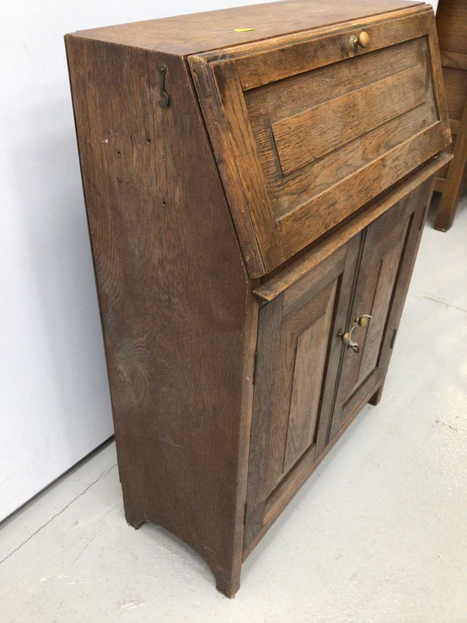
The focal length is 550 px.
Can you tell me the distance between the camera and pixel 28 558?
1.54 meters

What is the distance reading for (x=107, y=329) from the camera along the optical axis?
129cm

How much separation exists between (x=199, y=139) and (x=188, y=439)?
0.70 meters

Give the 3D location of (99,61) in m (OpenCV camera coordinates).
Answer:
(-0.23, -0.43, 0.93)

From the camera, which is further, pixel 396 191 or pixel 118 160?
pixel 396 191

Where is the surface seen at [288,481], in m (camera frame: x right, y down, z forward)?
(0.15, 0.48, 1.53)

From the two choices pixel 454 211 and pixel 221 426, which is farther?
pixel 454 211

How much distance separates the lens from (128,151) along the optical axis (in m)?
0.98

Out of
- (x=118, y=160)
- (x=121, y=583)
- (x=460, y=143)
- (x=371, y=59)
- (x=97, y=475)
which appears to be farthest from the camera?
(x=460, y=143)

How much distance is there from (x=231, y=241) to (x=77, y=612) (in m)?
1.11

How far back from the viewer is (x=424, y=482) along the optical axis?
1.83 meters

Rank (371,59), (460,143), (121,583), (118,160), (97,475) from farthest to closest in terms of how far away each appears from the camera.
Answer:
(460,143) > (97,475) > (121,583) > (371,59) > (118,160)

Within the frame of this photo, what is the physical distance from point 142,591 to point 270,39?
137cm

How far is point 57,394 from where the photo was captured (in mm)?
1617

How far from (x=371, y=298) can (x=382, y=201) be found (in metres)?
0.37

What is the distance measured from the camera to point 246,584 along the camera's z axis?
1503mm

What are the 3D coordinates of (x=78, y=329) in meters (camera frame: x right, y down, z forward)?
(-0.45, 0.05, 1.60)

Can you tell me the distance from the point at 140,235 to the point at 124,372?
0.40 m

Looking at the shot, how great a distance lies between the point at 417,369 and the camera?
7.61ft

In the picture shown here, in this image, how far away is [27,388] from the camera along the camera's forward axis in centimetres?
152

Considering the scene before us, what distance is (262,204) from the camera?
90cm

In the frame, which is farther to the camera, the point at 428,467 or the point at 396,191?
the point at 428,467

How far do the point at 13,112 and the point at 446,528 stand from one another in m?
1.67
